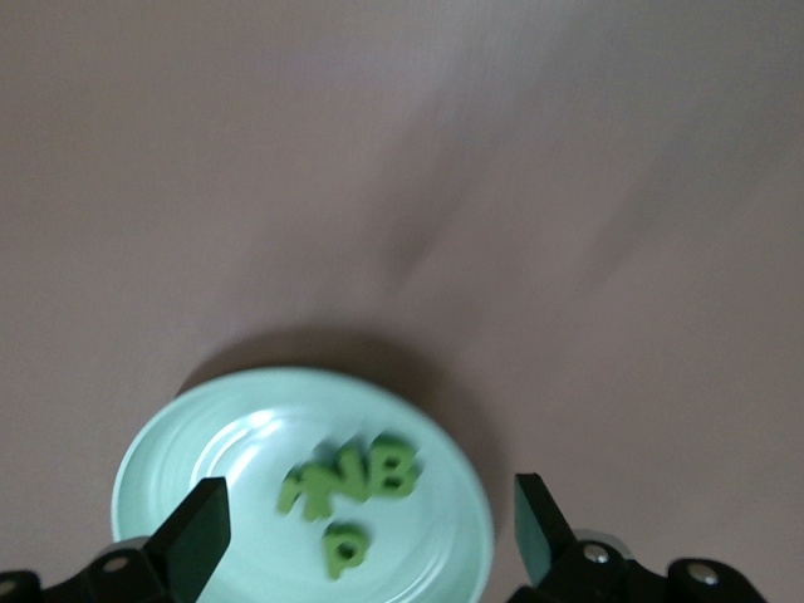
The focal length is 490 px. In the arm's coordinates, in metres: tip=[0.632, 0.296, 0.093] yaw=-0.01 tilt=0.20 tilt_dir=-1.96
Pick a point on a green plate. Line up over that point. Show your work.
Green plate: at (249, 426)
Spot straight below the gripper: (395, 364)
Gap right in the image ≈ -0.077 m
Gap up in the image ≈ -0.033 m
Image right, in the arm's axes = (cos(yaw), sin(yaw)) = (cos(-0.01), sin(-0.01)) = (1.000, -0.010)
Image up, in the arm's axes = (-sin(yaw), cos(yaw)) = (0.010, 1.000)
Move = gap right * image right + gap up * image up = -0.077 * (1.000, -0.010) + (-0.033) * (0.010, 1.000) = (-0.077, -0.032) m
Target = tip + move = (0.632, 0.296) + (-0.077, -0.032) = (0.555, 0.264) m
Distance to move = sqrt((-0.077)^2 + (-0.032)^2) = 0.083 m
Lined up before moving (within 0.02 m)? 0.083 >= 0.02, so no
